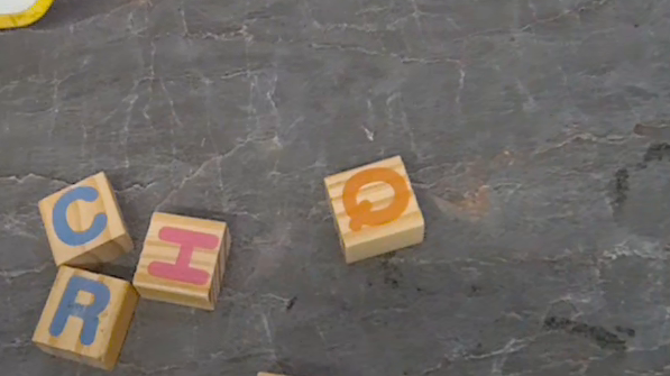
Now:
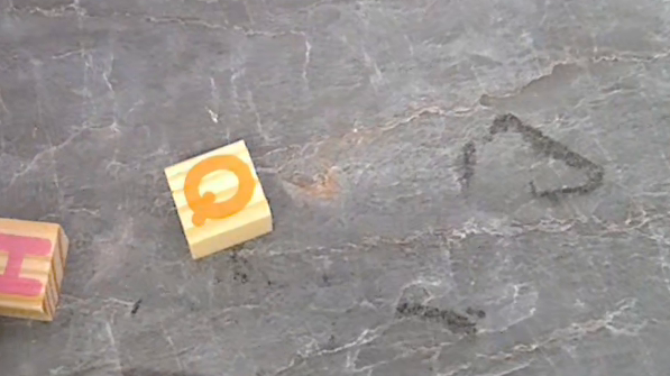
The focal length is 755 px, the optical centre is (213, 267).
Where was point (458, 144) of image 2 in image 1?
[611, 169]
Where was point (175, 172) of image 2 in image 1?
[334, 181]
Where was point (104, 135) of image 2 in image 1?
[267, 147]
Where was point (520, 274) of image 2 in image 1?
out of view
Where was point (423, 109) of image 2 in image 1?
[576, 135]
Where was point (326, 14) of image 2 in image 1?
[480, 44]
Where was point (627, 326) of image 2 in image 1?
out of view
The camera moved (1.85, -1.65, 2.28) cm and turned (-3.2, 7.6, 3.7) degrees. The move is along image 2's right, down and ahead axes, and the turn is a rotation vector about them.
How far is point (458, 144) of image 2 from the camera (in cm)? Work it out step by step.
In image 1: (611, 169)
Lens distortion: small, but non-square pixels can throw off triangulation
Estimated depth ≈ 27.5 cm
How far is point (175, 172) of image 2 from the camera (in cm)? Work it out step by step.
In image 1: (334, 181)
Lens distortion: small
Corrected for the turn = (334, 181) rotated by (3.2, -7.6, -3.7) degrees = (226, 135)
Parallax in x = 226 − 175 = 51 px
Pixels from centre = 226 − 213 = 13 px
Depth = (focal length × move right − pixels from centre × move ahead) / parallax = (755 × 1.85 − 13 × 2.28) / 51 = (1396.75 − 29.64) / 51 = 1367.11 / 51 = 26.8 cm
